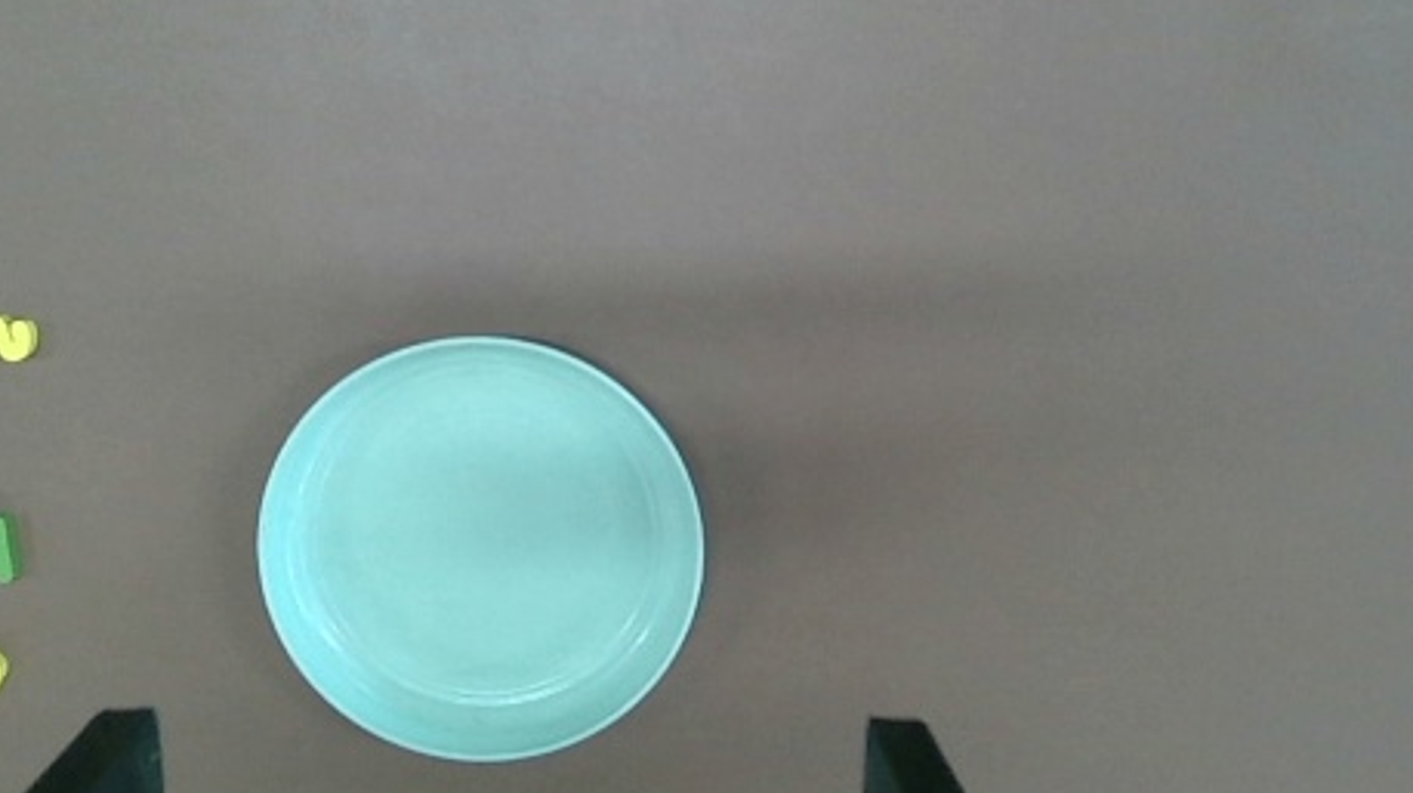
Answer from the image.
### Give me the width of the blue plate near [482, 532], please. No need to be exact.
Roughly 20 cm.

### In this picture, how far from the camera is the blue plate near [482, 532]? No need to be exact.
It's 55 cm away.

